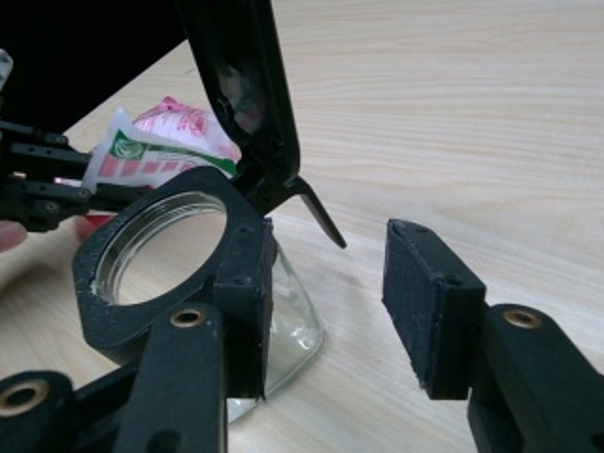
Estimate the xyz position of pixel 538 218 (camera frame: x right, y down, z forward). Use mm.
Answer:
(118, -4, 206)

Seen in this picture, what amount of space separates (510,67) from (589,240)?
0.548 feet

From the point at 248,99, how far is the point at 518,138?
0.193m

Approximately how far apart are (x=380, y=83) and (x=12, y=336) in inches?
13.29

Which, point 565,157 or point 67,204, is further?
point 67,204

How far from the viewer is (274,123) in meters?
0.125

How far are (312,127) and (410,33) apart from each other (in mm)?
153

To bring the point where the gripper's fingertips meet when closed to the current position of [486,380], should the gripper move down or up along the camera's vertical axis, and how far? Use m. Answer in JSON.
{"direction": "down", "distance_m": 0.020}

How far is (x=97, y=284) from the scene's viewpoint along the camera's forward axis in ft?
0.513

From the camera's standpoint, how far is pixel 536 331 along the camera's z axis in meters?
0.066

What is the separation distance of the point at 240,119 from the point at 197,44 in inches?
1.29

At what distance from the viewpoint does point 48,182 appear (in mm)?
281

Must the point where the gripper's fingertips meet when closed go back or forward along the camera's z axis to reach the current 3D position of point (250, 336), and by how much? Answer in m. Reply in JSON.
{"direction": "back", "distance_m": 0.040}

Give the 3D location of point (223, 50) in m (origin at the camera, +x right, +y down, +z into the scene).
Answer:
(-0.022, -0.050, 0.116)

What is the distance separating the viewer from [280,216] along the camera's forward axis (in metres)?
0.270

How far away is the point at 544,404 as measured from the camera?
0.168 ft

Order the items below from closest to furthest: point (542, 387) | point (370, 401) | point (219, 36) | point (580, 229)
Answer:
point (542, 387)
point (219, 36)
point (370, 401)
point (580, 229)

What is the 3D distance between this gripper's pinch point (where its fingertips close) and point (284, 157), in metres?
0.036

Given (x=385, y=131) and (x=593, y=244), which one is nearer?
(x=593, y=244)

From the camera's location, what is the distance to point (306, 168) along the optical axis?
296mm

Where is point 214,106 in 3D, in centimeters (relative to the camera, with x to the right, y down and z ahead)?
(-3.8, -5.2, 17.7)

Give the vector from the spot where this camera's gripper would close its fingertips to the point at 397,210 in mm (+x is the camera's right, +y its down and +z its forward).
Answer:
(49, -16, 128)

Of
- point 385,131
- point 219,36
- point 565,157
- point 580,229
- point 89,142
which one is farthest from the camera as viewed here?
point 89,142

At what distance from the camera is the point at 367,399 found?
17.3 cm

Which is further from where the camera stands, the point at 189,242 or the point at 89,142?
the point at 89,142

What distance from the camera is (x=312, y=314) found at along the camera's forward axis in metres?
0.198
